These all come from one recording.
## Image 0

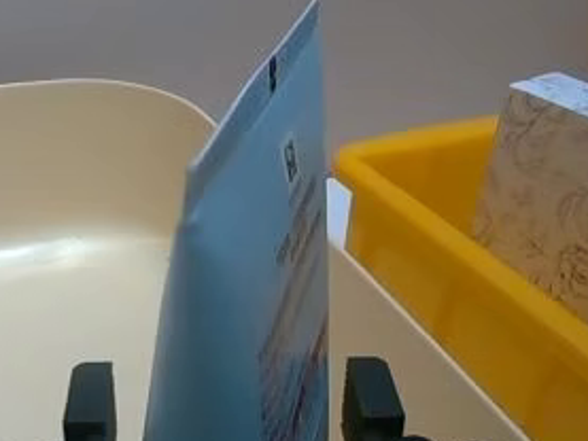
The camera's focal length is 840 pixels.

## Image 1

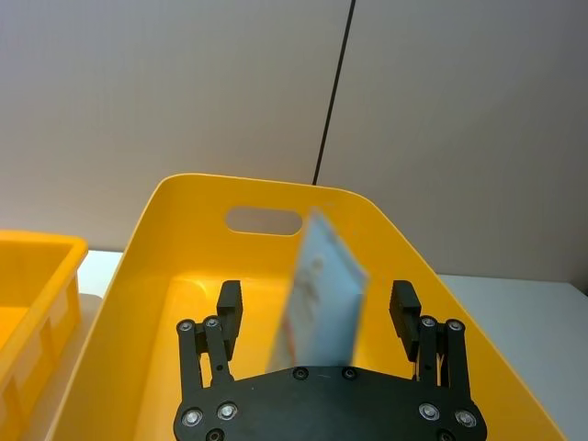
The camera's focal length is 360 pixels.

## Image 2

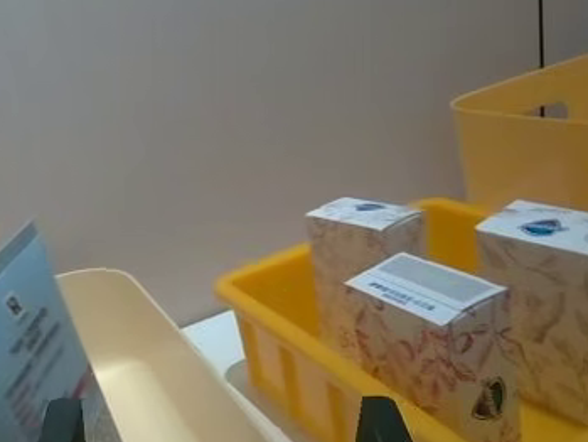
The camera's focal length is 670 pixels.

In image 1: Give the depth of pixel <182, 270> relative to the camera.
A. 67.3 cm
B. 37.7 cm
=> B. 37.7 cm
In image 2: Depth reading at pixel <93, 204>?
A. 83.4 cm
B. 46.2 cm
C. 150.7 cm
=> B. 46.2 cm
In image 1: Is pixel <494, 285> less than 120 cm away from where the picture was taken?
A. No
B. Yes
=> B. Yes
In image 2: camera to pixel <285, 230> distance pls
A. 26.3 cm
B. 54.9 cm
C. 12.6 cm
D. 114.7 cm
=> B. 54.9 cm
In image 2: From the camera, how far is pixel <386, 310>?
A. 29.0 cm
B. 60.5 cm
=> A. 29.0 cm
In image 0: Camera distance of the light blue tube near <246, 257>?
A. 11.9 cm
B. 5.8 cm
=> A. 11.9 cm
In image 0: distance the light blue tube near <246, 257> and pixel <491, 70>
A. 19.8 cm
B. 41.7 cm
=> B. 41.7 cm
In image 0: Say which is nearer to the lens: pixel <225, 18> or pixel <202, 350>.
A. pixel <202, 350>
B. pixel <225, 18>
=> A. pixel <202, 350>
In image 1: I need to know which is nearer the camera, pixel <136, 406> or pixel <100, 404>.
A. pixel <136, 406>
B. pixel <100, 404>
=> B. pixel <100, 404>
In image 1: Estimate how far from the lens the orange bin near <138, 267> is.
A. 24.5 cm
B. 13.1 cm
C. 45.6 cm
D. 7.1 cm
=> A. 24.5 cm
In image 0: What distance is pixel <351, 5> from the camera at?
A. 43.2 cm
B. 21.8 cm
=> A. 43.2 cm
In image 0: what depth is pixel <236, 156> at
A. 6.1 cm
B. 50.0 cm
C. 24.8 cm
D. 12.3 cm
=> D. 12.3 cm
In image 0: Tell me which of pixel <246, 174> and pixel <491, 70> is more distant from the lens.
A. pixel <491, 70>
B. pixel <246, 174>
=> A. pixel <491, 70>
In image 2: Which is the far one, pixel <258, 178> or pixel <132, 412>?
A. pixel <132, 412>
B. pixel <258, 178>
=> B. pixel <258, 178>
